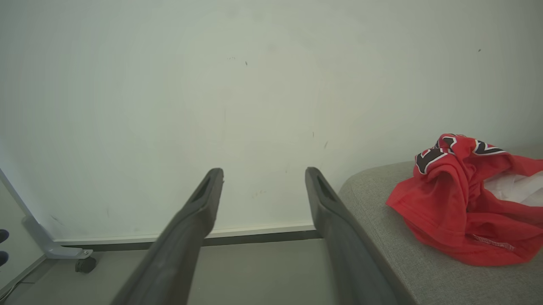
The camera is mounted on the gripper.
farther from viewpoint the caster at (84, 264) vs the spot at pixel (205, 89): The caster at (84, 264).
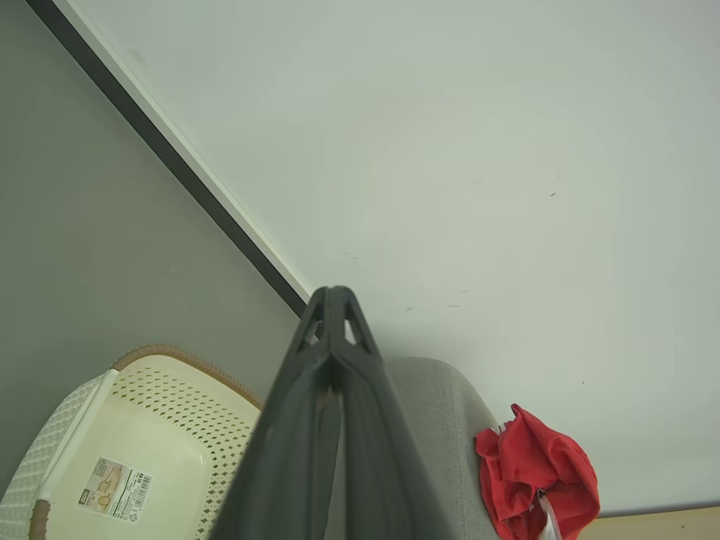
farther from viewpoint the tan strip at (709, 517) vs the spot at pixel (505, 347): The tan strip at (709, 517).
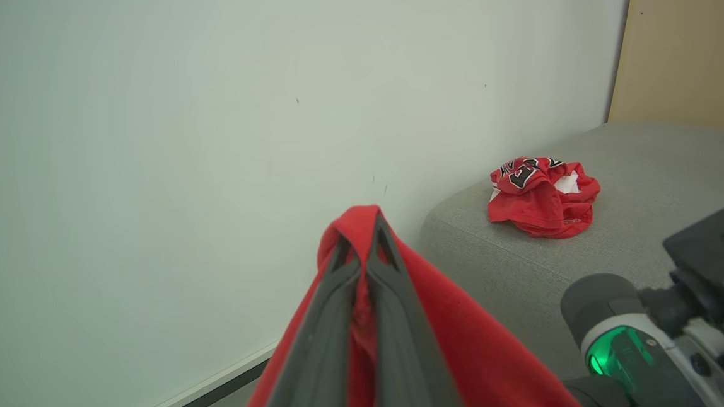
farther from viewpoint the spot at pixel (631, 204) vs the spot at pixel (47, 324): The spot at pixel (631, 204).
